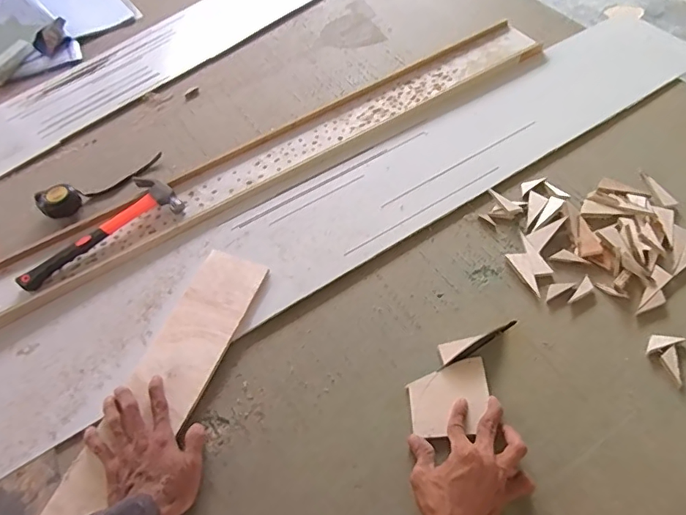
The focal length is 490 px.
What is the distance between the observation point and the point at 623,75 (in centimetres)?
90.6

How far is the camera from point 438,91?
934mm

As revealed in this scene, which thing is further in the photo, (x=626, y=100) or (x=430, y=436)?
(x=626, y=100)

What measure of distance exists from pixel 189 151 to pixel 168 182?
0.094 m

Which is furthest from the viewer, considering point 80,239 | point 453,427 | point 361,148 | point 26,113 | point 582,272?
point 26,113

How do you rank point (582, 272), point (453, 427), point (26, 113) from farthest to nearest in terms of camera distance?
point (26, 113)
point (582, 272)
point (453, 427)

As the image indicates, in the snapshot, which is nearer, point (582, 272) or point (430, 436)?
point (430, 436)

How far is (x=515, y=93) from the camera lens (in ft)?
3.005

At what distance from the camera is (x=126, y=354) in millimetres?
696

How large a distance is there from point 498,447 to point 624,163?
0.535 metres

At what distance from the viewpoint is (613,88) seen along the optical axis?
2.934 feet

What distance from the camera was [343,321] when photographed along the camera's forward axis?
703mm

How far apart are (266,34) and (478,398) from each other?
0.908 metres

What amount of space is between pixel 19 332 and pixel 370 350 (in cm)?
51.3

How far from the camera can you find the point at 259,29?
1.111 m

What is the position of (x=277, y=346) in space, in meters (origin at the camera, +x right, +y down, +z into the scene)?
(-0.091, 0.125, 0.691)

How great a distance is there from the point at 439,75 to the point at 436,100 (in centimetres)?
6.9

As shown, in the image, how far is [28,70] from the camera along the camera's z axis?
1101mm

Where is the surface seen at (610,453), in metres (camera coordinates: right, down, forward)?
(0.319, 0.234, 0.576)

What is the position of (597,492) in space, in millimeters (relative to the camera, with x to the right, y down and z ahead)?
(291, 269, 553)

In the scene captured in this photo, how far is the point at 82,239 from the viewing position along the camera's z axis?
2.584ft

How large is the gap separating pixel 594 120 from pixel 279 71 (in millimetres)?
629

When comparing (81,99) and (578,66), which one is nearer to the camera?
(578,66)
